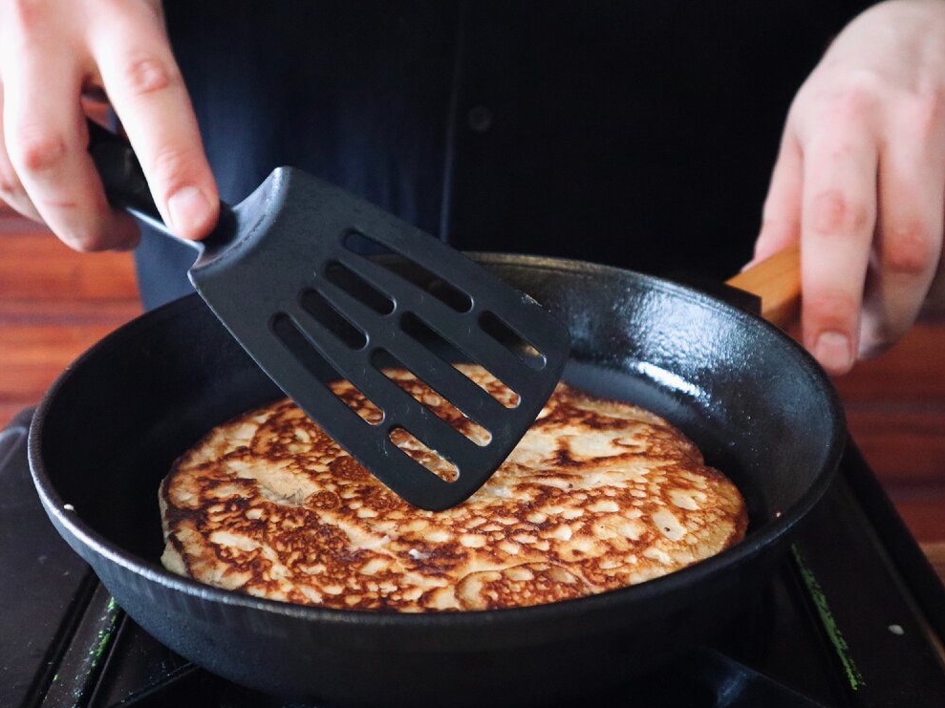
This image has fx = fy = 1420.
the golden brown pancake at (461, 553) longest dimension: 19 cm
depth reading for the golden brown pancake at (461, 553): 44 cm
